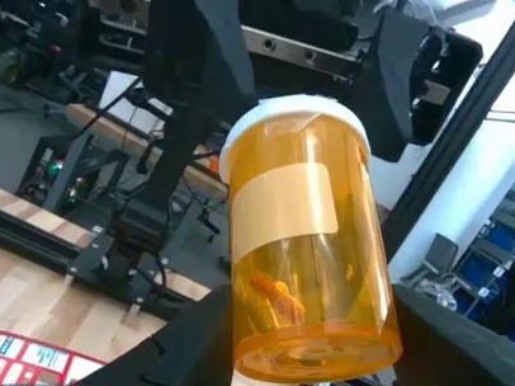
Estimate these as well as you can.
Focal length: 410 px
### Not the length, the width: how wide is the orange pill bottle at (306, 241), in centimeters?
Maybe 3.8 cm.

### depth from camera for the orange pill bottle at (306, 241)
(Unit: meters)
Around 0.093 m.

